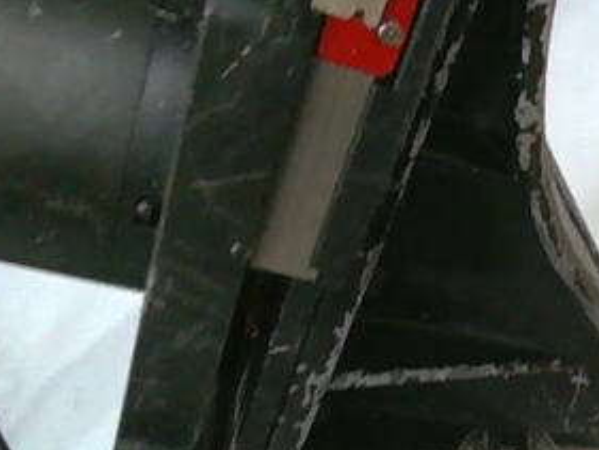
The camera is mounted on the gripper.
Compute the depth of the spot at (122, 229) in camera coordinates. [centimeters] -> 12.0 cm.
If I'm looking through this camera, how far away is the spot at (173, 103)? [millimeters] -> 113 mm.
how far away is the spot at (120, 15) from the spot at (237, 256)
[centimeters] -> 3.0 cm.
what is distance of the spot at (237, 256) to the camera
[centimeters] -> 10.9 cm.
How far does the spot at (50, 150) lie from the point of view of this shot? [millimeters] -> 116 mm.
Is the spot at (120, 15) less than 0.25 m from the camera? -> Yep.
